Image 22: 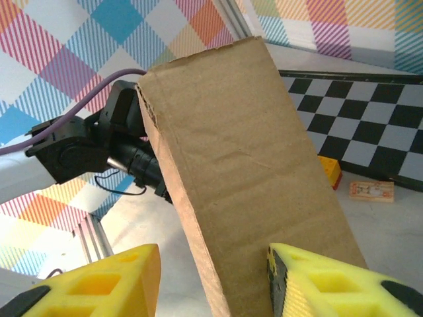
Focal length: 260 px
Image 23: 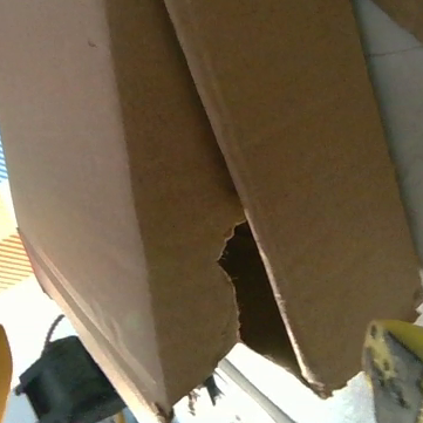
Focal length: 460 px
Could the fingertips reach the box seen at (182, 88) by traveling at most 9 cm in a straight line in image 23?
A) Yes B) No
A)
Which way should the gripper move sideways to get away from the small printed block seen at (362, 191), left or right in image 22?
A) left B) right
A)
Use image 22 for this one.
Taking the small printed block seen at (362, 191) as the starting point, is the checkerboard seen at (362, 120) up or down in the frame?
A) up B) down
A)
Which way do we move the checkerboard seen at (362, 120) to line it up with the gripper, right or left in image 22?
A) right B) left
B)
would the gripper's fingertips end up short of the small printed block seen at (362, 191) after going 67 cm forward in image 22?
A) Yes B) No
B)
